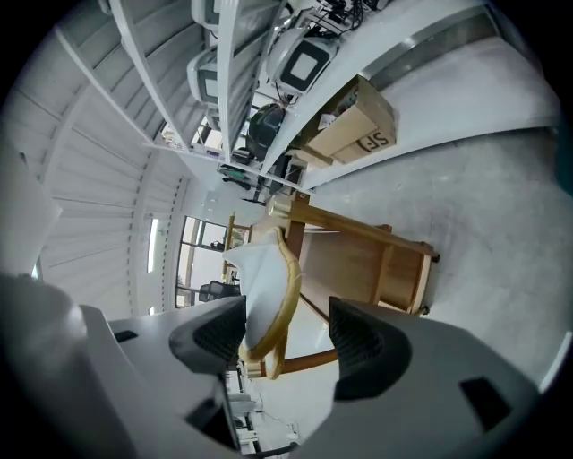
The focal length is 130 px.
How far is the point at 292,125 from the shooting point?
652mm

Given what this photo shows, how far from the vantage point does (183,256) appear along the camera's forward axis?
3982mm

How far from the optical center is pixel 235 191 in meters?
4.141

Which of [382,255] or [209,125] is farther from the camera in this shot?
[209,125]

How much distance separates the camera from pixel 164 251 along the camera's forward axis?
3.442 meters

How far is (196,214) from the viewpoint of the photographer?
385.0cm

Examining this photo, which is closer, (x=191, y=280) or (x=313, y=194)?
(x=313, y=194)

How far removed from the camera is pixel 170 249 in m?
3.616

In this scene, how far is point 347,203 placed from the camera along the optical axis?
1018 mm

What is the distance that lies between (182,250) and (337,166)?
16.587 feet

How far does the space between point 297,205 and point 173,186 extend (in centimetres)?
467.3

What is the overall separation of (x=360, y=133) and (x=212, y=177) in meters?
4.500

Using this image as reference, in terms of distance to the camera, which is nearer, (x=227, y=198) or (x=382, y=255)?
(x=382, y=255)

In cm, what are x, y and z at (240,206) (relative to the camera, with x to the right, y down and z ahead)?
(-137.5, -83.6, 396.7)

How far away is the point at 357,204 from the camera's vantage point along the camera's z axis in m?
0.922

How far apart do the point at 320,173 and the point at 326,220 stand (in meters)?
1.158

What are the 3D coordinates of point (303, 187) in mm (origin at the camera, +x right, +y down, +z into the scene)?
(196, -519, 1467)
